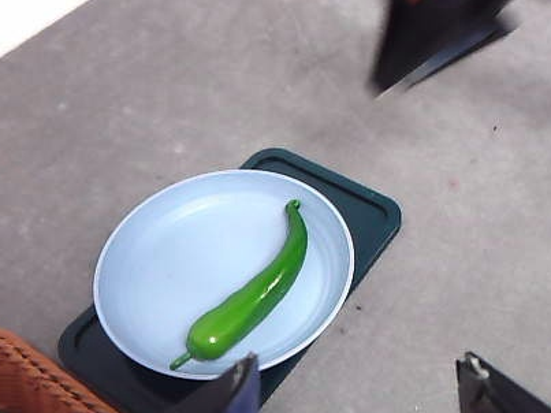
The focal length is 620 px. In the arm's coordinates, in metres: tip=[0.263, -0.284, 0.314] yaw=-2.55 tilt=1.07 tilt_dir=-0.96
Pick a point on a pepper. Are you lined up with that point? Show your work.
Pepper: pixel (227, 323)
Going straight down, the gripper lands: below the image
Offset right in the image ≈ -0.114 m
Offset up in the image ≈ 0.200 m
Image right, in the arm's axes = (cos(yaw), sin(yaw)) = (cos(-2.55), sin(-2.55)) = (-0.830, -0.558)
Image up, in the arm's axes = (-sin(yaw), cos(yaw)) = (0.558, -0.830)
Move = offset right × image right + offset up × image up = -0.114 × (-0.830, -0.558) + 0.200 × (0.558, -0.830) = (0.206, -0.102) m
Target = tip + move = (0.263, -0.284) + (0.206, -0.102) = (0.469, -0.386) m
Distance to move = √(0.206² + (-0.102)²) = 0.230 m
Lined up (within 0.02 m)? 0.230 ≥ 0.02, so no
